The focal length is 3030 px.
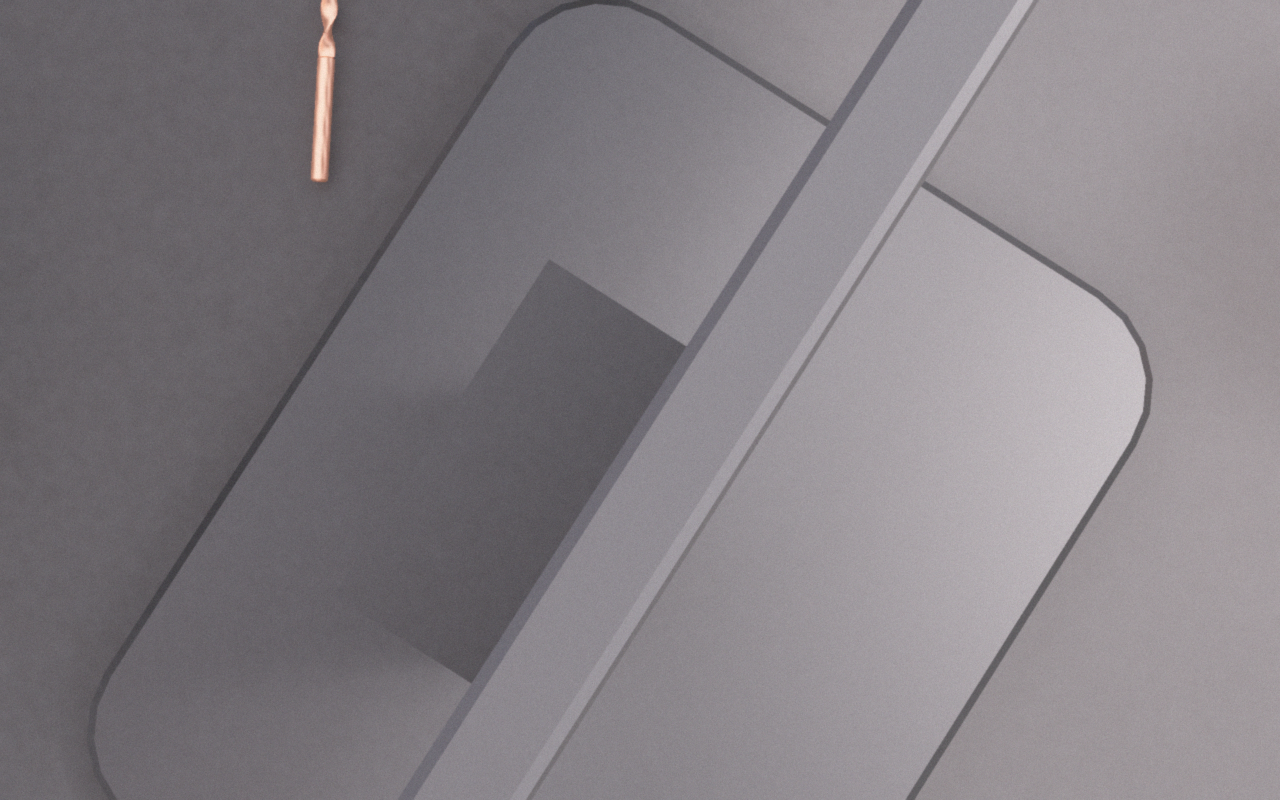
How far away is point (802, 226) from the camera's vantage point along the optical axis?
226 millimetres

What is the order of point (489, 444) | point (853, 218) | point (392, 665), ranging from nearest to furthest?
point (853, 218) → point (489, 444) → point (392, 665)

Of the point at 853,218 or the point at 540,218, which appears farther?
the point at 540,218

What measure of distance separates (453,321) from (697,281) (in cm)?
5.6

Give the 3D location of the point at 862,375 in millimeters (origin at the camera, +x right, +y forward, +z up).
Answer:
(51, 690, 6)

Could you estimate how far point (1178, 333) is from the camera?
0.701 m

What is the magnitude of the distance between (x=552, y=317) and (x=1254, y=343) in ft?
1.054

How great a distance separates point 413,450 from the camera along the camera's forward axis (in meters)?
0.688

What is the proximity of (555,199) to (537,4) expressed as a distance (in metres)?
0.048

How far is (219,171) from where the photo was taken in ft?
2.301

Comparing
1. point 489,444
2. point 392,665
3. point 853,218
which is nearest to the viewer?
point 853,218

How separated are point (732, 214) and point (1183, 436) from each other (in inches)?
4.57

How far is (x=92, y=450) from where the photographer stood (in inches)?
27.45

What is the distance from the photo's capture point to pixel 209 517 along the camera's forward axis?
688 mm

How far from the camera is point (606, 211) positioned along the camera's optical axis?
69.2 cm

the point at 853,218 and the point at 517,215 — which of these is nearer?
the point at 853,218

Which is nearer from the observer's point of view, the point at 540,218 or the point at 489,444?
the point at 489,444

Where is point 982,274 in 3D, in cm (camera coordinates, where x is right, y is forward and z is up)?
(7.8, 69.1, 2.9)

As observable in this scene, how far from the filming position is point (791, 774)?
684 millimetres

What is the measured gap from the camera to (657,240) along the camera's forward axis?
2.268 ft

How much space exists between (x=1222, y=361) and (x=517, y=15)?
18.2 cm

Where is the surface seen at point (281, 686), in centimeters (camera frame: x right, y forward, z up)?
(-8.1, 68.5, -6.5)

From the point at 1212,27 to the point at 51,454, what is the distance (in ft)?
0.939
